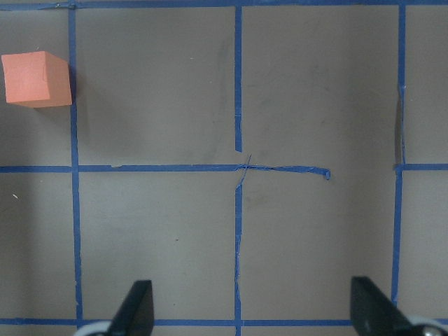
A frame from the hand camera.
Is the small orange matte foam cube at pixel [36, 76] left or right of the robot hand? left
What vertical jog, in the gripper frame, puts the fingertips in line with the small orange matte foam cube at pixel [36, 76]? up 15 centimeters
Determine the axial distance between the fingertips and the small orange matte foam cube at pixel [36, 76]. 27 centimeters
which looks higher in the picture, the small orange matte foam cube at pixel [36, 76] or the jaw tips the small orange matte foam cube at pixel [36, 76]
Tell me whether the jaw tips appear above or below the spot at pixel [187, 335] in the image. above
